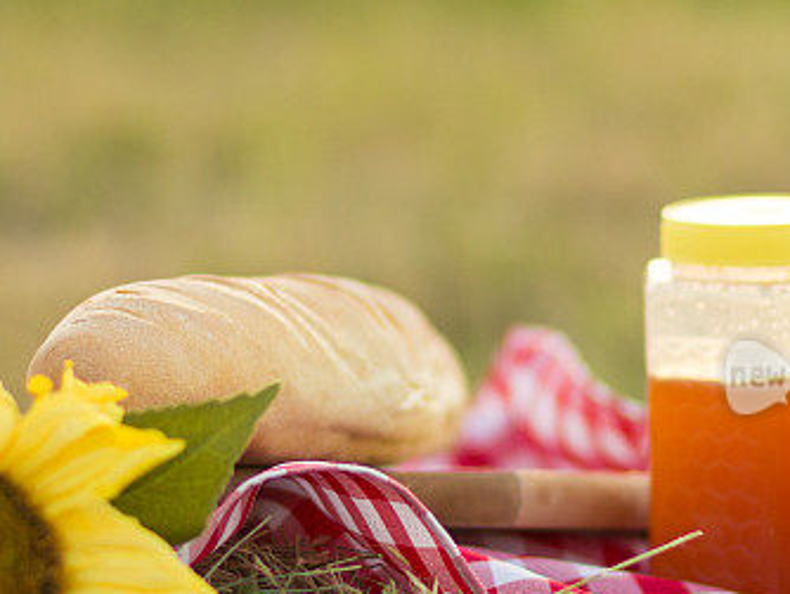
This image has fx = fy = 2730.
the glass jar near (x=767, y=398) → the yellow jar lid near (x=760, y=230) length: 6.9 cm
